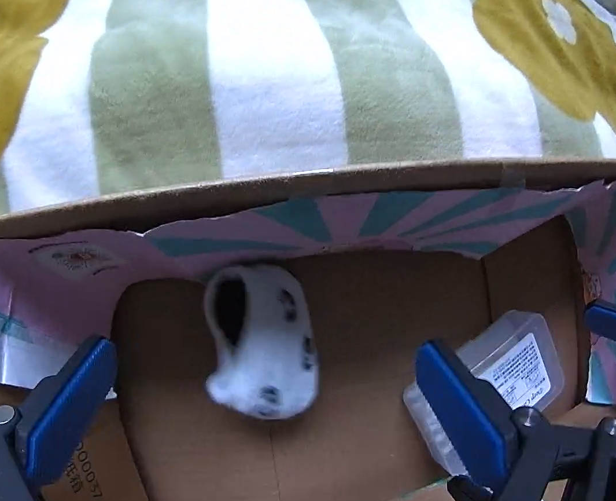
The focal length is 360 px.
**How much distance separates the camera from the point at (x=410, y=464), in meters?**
It's 0.166 meters away.

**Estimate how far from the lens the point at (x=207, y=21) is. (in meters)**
It's about 0.169 meters away.

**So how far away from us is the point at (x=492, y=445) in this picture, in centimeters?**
Close to 6.7 centimeters.

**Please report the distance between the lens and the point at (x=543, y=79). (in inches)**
Estimated at 7.7 inches.

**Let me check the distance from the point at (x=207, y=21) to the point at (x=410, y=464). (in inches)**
Roughly 10.8 inches.

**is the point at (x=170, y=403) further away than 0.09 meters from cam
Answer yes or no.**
Yes

